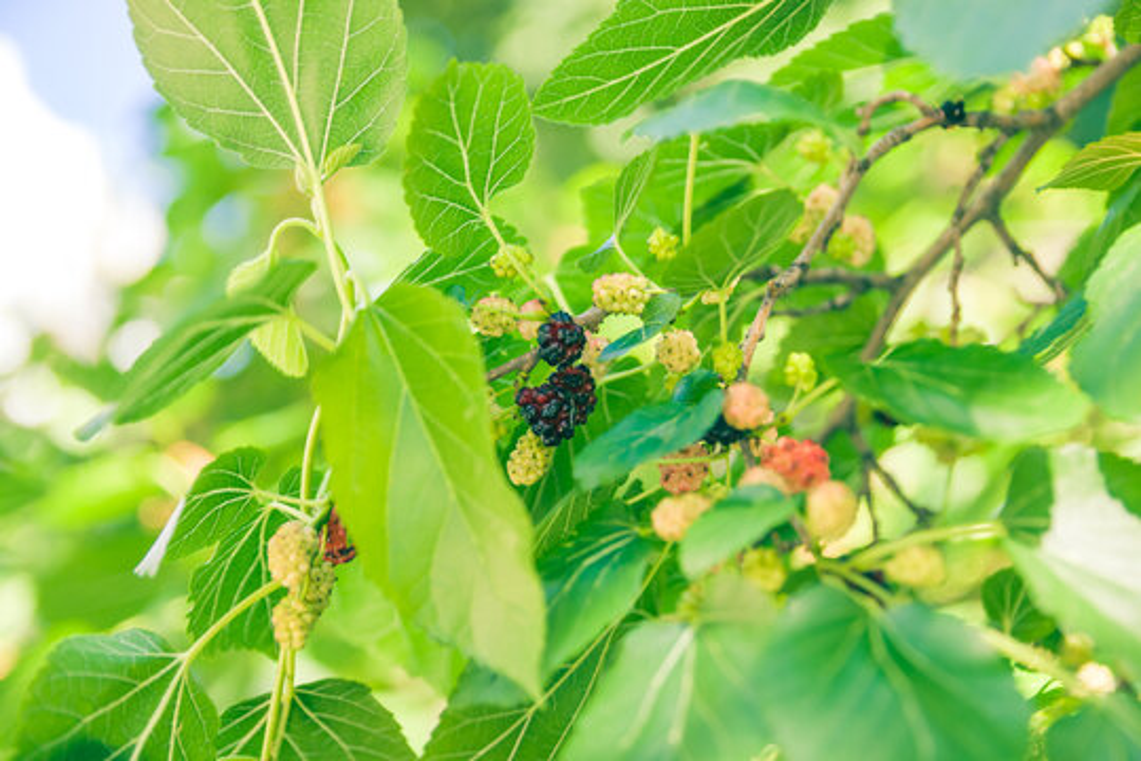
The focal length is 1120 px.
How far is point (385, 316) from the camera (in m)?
0.259
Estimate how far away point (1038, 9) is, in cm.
22.6
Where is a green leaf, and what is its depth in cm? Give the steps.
Pixel: (432, 480)
Edges: (372, 307), (529, 688)
Apparent size = sqrt((529 - 372)**2 + (688 - 307)**2) = 412 px
Physical size ~ 8.9 cm
Distance from the camera = focal length * physical size / apparent size = 1120 * 8.9 / 412 = 24.2 cm
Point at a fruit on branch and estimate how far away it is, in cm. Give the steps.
Pixel: (797, 461)
Edges: (761, 449), (827, 474)
Apparent size = sqrt((827 - 761)**2 + (474 - 449)**2) = 71 px
Physical size ~ 1.6 cm
Distance from the camera = focal length * physical size / apparent size = 1120 * 1.6 / 71 = 25.2 cm
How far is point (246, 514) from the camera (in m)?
0.321
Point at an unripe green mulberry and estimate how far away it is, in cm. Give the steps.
Pixel: (292, 552)
Edges: (284, 586), (298, 521)
Apparent size = sqrt((298 - 284)**2 + (586 - 521)**2) = 66 px
Physical size ~ 1.7 cm
Distance from the camera = focal length * physical size / apparent size = 1120 * 1.7 / 66 = 28.8 cm
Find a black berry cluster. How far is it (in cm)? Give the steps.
Pixel: (558, 404)
Edges: (531, 428), (590, 375)
Apparent size = sqrt((590 - 531)**2 + (428 - 375)**2) = 79 px
Physical size ~ 2.0 cm
Distance from the camera = focal length * physical size / apparent size = 1120 * 2.0 / 79 = 28.4 cm
